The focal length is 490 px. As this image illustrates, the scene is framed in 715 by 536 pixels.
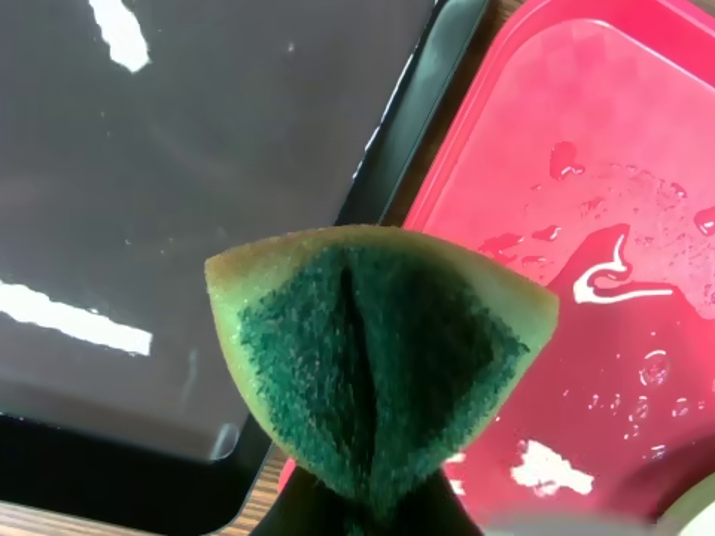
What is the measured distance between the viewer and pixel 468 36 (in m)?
0.150

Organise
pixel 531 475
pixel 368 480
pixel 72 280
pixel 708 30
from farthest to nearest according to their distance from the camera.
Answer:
pixel 531 475 → pixel 72 280 → pixel 708 30 → pixel 368 480

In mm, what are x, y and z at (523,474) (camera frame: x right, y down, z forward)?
(96, 118, 273)

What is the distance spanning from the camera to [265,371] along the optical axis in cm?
7.3

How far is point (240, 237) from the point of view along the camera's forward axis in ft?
0.677

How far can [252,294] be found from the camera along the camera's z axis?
0.252 ft

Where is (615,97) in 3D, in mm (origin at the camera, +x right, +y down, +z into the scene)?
(109, -72, 199)

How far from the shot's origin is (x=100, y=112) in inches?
7.26

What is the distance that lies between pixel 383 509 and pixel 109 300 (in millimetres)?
182

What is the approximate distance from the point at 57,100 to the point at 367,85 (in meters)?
0.116

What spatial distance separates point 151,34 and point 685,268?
0.848 ft

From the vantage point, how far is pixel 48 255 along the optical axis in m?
0.202

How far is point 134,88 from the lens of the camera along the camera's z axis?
0.598 ft

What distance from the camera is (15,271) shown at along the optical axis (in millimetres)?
204

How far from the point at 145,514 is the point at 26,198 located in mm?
144

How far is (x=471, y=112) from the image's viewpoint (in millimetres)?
189

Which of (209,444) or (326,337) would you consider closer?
(326,337)

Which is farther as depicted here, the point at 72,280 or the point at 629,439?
the point at 629,439

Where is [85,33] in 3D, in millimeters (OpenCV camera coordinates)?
(-97, -84, 174)

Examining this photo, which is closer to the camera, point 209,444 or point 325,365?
point 325,365

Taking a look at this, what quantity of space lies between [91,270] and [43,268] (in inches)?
0.74

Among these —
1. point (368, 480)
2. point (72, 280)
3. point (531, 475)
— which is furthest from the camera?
point (531, 475)
